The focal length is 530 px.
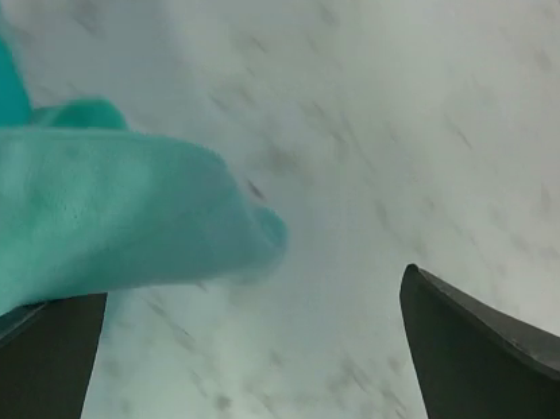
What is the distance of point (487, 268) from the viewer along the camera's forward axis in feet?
1.080

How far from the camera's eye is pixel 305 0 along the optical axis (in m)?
0.411

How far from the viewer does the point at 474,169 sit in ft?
1.129

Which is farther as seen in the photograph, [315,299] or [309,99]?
[309,99]

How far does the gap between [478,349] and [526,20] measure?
0.320 m

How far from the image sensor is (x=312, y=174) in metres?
0.379

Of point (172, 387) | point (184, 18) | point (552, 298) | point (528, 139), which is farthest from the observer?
point (184, 18)

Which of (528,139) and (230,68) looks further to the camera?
(230,68)

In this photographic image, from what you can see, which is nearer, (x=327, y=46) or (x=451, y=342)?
(x=451, y=342)

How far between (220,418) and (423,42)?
0.977 feet

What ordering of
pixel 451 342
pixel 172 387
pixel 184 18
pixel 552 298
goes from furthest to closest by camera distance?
pixel 184 18 > pixel 172 387 > pixel 552 298 > pixel 451 342

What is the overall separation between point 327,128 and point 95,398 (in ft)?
0.884

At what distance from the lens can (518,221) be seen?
0.329 m

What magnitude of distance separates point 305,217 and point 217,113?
11.3 centimetres

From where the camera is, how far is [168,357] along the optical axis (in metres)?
0.386

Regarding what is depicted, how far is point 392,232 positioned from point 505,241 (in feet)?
0.226

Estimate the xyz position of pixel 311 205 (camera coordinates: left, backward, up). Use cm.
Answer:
(-2.2, -37.5, 0.3)

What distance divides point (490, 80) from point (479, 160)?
0.056m

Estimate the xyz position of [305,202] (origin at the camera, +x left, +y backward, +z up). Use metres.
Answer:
(-0.018, -0.376, 0.005)

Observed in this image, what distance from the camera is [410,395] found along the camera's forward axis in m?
0.328

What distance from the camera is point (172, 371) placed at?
382 mm

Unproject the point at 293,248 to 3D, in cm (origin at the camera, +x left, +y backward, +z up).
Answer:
(-0.9, -37.2, -2.7)

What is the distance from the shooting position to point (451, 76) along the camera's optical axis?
0.362m
